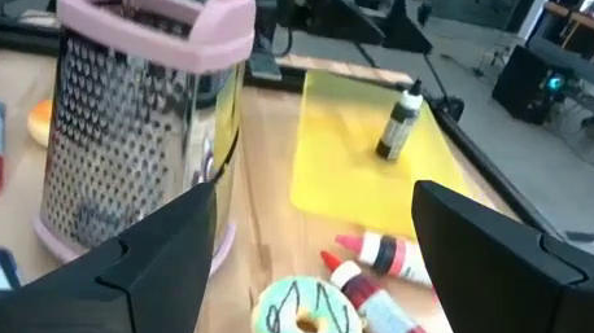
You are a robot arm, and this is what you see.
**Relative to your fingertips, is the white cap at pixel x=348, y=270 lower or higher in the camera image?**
lower

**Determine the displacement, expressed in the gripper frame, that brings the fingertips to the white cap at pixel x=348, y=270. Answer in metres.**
right by 0.043 m, down by 0.179 m and forward by 0.197 m

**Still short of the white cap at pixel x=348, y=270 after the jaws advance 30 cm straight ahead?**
no

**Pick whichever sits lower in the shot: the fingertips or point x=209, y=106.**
the fingertips

